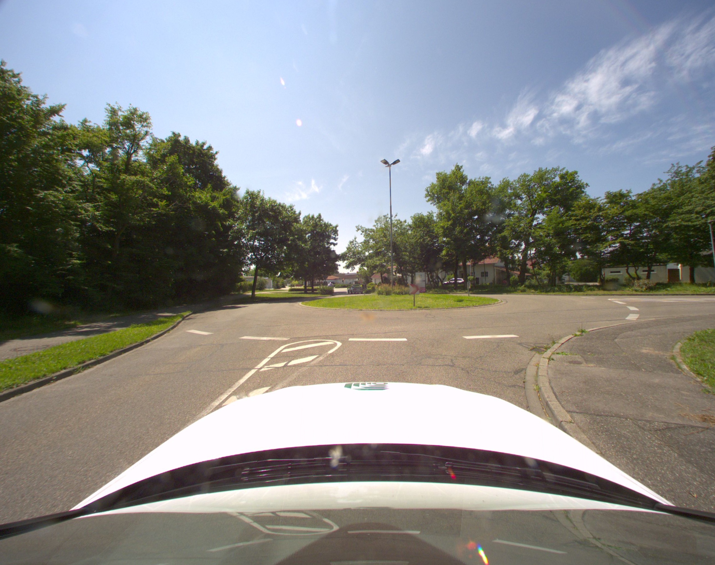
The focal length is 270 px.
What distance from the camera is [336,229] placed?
4283cm

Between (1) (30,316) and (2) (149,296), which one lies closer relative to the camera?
(1) (30,316)

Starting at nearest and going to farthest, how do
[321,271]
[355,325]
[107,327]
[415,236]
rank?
1. [355,325]
2. [107,327]
3. [415,236]
4. [321,271]

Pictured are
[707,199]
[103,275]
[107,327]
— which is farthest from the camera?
[707,199]

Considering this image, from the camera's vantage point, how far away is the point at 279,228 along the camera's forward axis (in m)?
24.4

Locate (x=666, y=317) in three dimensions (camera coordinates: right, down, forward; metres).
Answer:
(9.78, 1.15, 8.62)

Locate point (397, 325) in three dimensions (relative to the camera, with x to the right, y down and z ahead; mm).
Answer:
(1154, 1455, 8952)

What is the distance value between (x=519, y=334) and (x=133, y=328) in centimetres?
1236

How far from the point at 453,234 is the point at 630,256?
16.4 m

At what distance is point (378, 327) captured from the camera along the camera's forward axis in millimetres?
8557

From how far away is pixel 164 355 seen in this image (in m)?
6.10

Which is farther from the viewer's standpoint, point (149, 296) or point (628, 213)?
point (628, 213)

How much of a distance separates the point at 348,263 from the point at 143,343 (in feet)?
128

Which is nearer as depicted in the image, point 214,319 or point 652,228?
point 214,319

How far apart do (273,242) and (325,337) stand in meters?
18.0

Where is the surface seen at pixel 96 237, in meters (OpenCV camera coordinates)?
(-15.20, -2.46, 15.28)

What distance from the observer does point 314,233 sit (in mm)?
42473

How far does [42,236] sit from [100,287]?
582cm

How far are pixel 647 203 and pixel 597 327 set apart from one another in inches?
994

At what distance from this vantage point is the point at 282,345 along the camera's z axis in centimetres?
648

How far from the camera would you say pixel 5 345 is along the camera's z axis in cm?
708

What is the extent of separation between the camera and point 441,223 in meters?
31.9

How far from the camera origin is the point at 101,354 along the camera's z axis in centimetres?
592
